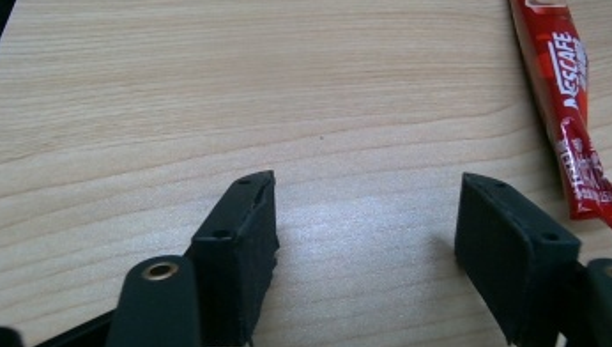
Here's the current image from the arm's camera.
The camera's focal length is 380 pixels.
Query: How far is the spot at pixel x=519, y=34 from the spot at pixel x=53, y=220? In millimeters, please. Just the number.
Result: 176
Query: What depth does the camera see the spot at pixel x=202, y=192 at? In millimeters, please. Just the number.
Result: 119
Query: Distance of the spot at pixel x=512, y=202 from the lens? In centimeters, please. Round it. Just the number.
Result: 7
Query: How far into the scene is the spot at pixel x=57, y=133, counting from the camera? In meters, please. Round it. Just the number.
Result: 0.13
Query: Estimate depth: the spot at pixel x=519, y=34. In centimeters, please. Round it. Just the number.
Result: 15
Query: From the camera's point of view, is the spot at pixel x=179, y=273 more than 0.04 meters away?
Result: yes
